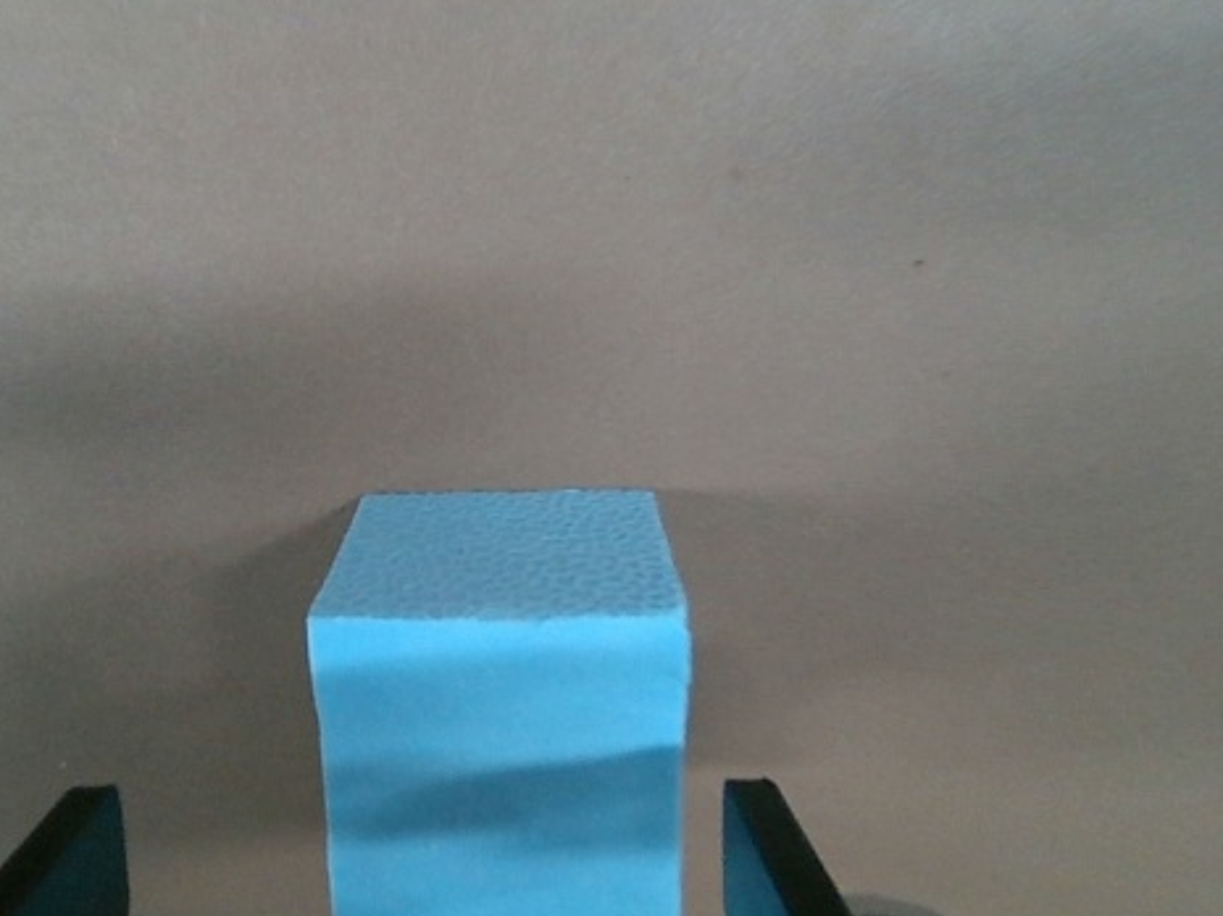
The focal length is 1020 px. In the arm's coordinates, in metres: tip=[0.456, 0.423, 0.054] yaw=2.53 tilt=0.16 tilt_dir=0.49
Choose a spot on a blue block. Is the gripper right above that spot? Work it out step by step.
Blue block: at (501, 638)
Spot straight below the gripper: (426, 803)
Gap right in the picture ≈ 0.013 m
Gap up in the picture ≈ 0.034 m
Picture right, in the arm's axes = (cos(yaw), sin(yaw)) = (cos(2.53), sin(2.53)) = (-0.819, 0.574)
Picture up, in the arm's axes = (-sin(yaw), cos(yaw)) = (-0.574, -0.819)
Move = gap right × picture right + gap up × picture up = 0.013 × (-0.819, 0.574) + 0.034 × (-0.574, -0.819) = (-0.030, -0.020) m
New position = tip + move = (0.456, 0.423) + (-0.030, -0.020) = (0.426, 0.403) m
Distance to move = √((-0.030)² + (-0.020)²) = 0.036 m
Lined up (within 0.02 m)? 0.036 ≥ 0.02, so no
